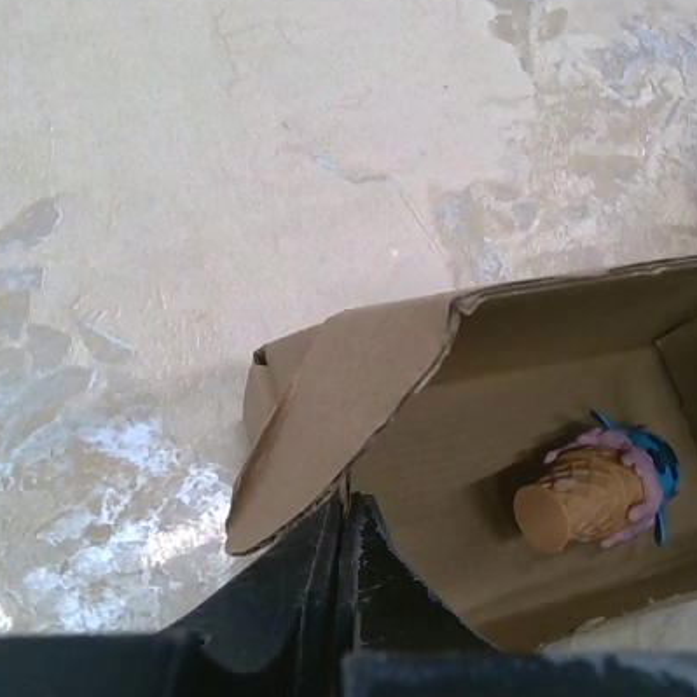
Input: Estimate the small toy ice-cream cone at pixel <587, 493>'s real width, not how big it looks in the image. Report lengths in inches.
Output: Roughly 1.7 inches.
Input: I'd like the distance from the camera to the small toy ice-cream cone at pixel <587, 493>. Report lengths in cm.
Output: Roughly 22.0 centimetres.
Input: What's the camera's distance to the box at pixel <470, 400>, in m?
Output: Roughly 0.257 metres.
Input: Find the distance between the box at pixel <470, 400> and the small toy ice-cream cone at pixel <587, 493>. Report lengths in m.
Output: Roughly 0.058 metres.
